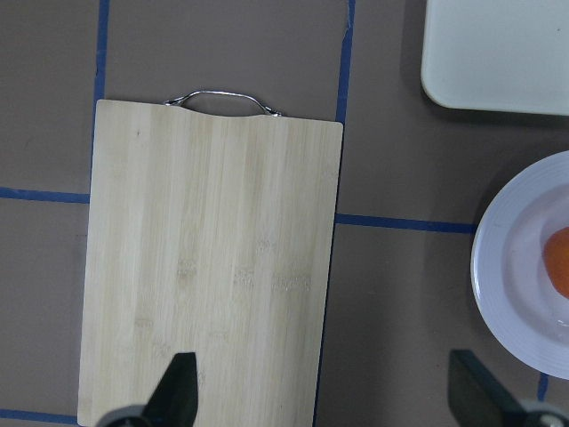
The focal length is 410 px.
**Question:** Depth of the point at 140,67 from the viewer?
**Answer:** 402mm

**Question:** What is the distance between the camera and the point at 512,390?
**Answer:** 426mm

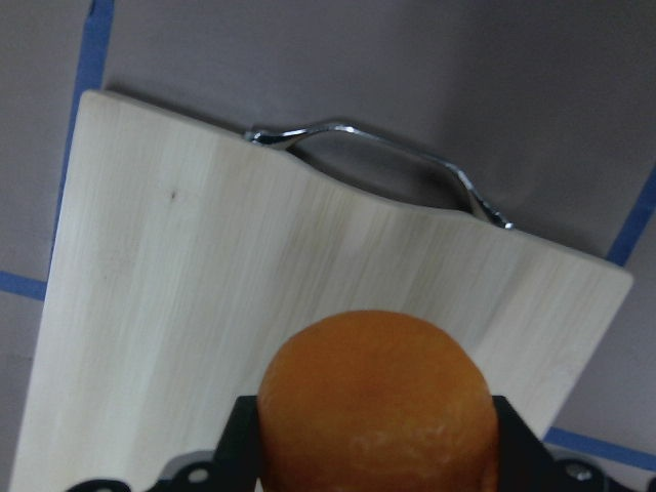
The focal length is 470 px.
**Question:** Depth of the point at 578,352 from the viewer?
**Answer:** 228mm

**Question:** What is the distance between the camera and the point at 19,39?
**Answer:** 192mm

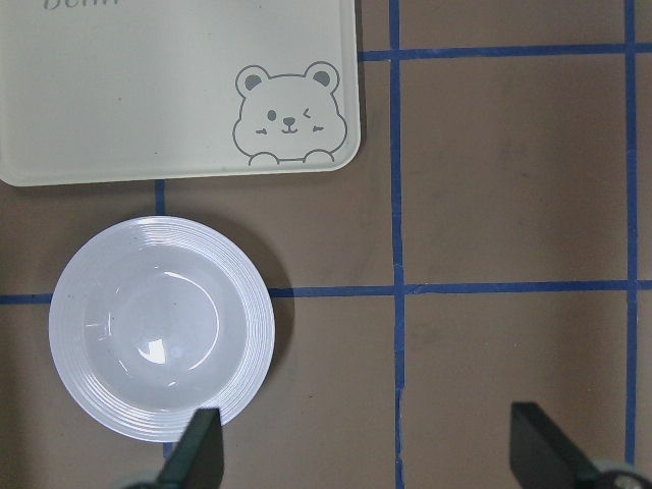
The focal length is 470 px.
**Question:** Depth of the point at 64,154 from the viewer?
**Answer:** 481mm

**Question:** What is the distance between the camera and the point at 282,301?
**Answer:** 483mm

